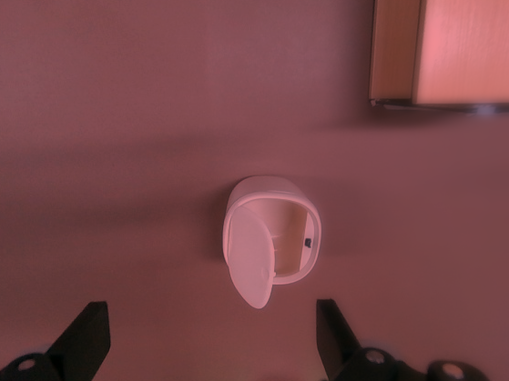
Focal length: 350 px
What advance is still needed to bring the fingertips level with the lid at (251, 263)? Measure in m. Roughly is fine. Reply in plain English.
Roughly 0.27 m.
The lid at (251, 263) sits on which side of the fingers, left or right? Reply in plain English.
Right, no doubt.
